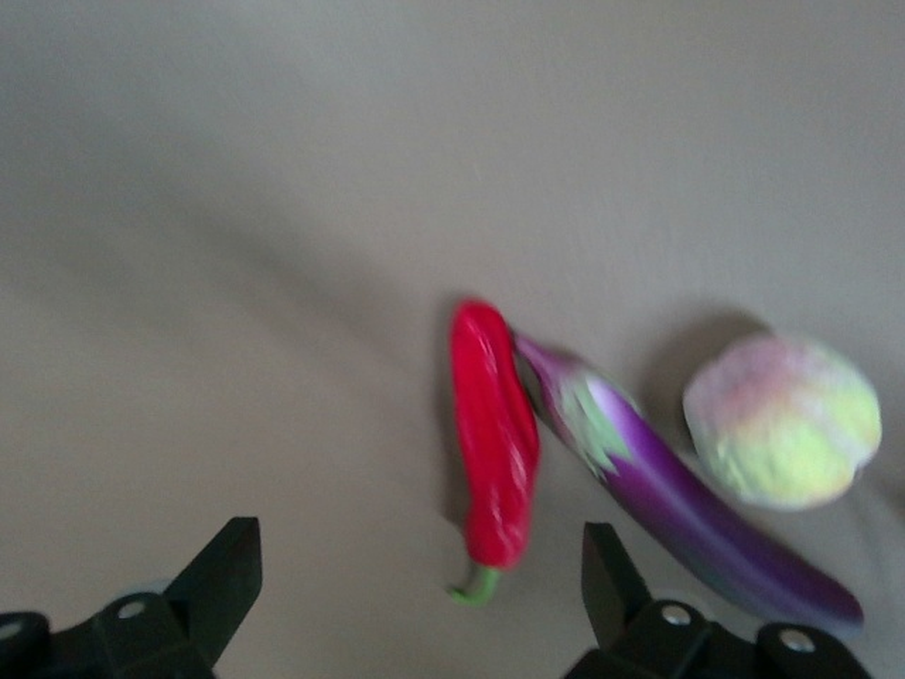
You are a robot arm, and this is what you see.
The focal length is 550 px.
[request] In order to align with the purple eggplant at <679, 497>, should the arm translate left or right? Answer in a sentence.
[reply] The answer is right.
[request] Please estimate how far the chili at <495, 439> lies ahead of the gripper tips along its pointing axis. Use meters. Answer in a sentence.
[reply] The chili at <495, 439> is 0.092 m ahead.
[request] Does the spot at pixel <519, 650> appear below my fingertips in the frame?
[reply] Yes.
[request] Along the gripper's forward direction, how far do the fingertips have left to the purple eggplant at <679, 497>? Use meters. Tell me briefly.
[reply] Estimated 0.090 m.
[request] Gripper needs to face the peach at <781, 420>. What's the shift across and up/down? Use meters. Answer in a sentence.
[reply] It needs 0.144 m right and 0.026 m up.
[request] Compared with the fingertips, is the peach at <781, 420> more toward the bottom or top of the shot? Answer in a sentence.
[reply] The peach at <781, 420> is nearer the top of the shot than the fingertips.
